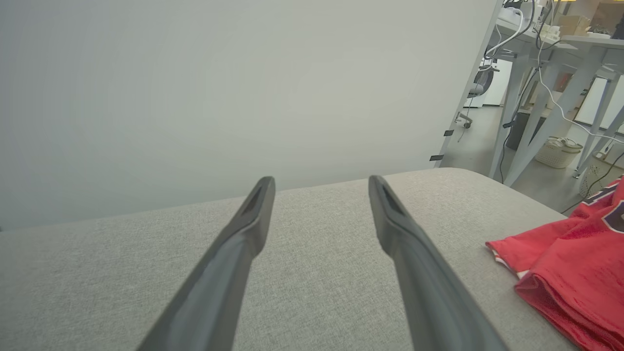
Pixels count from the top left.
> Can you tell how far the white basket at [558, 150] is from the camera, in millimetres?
Roughly 1775 millimetres.
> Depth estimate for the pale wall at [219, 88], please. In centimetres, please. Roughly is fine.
About 48 centimetres.
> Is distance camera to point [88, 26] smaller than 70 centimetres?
Yes
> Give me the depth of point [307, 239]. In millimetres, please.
288 millimetres, roughly.
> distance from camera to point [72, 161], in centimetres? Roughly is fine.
About 44 centimetres from the camera.
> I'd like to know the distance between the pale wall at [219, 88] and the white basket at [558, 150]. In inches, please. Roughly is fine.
Roughly 98 inches in a straight line.
